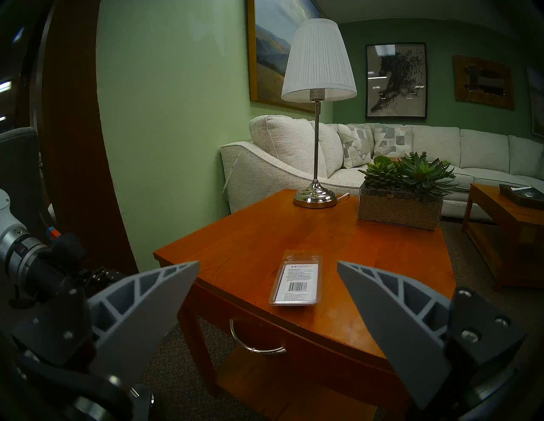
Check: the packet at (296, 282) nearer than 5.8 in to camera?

No

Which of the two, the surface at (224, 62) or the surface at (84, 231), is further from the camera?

Probably the surface at (224, 62).

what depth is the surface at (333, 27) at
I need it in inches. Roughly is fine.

The depth is 20 in.

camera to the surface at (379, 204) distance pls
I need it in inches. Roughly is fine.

Roughly 20 in from the viewpoint.

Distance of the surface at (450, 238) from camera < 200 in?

Yes

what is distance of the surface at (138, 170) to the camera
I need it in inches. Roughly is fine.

I'd say 29 in.

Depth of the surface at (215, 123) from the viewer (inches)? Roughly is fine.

Looks like 41 in.

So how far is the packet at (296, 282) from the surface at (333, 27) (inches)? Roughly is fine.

Close to 27 in.

